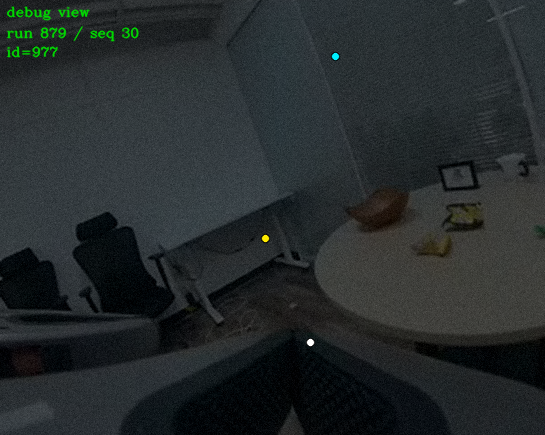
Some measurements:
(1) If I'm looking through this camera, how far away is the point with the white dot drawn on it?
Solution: 10 centimeters
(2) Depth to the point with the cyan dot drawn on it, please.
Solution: 153 centimeters
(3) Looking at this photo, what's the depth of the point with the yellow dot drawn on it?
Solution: 273 centimeters
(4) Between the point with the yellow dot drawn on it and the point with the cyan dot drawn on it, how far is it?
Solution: 178 centimeters
